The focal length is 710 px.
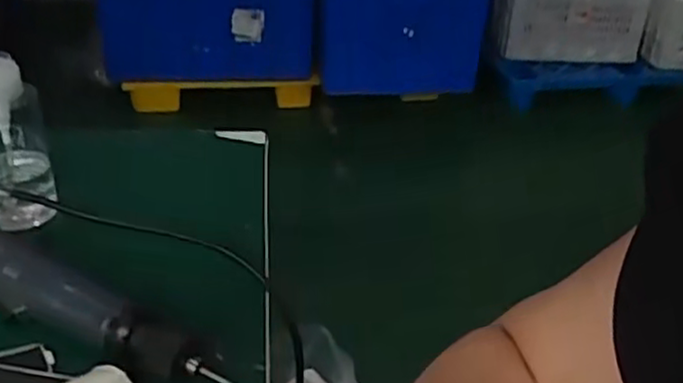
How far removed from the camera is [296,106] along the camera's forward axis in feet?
8.065

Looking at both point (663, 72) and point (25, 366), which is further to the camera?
point (663, 72)

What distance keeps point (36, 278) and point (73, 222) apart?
0.074 meters

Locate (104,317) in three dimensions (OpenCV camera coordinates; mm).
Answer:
(-158, 84, 475)

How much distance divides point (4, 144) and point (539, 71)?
87.18 inches

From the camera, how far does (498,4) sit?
2.696 m

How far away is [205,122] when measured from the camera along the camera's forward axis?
242.9 cm

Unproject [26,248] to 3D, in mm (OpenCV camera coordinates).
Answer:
(-227, 41, 514)

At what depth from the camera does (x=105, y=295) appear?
48.5cm

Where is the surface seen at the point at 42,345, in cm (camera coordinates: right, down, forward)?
(-20.0, 10.3, 47.7)

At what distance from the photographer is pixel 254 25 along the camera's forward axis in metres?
2.172

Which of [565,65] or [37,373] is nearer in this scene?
[37,373]

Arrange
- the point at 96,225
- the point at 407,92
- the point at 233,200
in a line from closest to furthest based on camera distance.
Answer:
1. the point at 96,225
2. the point at 233,200
3. the point at 407,92

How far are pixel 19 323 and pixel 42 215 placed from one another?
0.490ft

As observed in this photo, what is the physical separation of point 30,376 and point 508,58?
231.7 cm

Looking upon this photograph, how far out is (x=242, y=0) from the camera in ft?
8.041

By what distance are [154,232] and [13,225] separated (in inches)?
5.67

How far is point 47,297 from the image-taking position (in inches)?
19.33

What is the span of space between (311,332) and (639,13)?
2.139m

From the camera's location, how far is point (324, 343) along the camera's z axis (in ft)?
3.400

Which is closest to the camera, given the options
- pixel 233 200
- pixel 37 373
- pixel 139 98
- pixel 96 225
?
pixel 37 373

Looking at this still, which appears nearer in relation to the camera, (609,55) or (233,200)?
(233,200)

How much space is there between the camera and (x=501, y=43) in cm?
256.5
